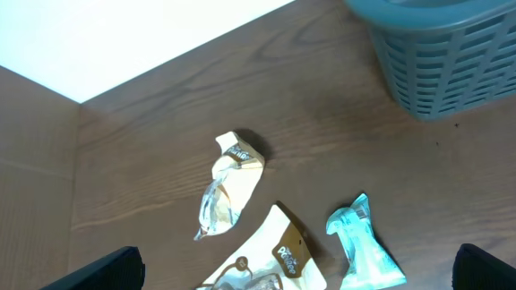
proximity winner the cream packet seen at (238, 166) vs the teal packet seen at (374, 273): teal packet
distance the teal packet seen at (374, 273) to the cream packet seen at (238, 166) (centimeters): 25.7
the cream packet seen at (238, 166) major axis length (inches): 6.4
